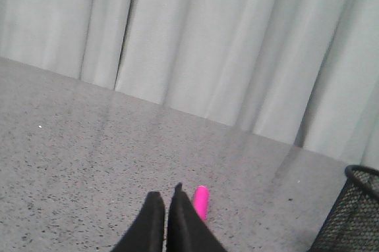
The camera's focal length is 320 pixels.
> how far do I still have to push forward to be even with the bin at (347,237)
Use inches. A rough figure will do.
5 inches
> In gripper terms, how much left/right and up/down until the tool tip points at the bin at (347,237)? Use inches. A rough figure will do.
right: 6 inches, then down: 4 inches
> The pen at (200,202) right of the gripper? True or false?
true
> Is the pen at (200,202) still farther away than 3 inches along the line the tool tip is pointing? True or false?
true
